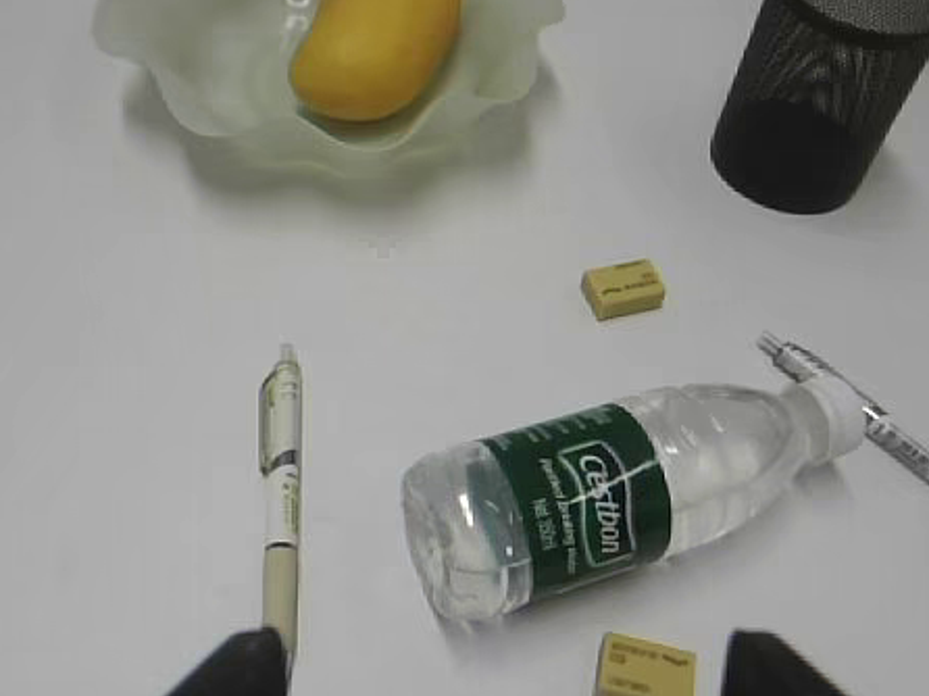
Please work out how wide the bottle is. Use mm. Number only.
55
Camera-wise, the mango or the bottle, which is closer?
bottle
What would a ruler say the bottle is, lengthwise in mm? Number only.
177
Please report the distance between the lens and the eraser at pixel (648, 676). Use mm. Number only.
350
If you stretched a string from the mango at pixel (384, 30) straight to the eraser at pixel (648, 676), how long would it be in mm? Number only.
318
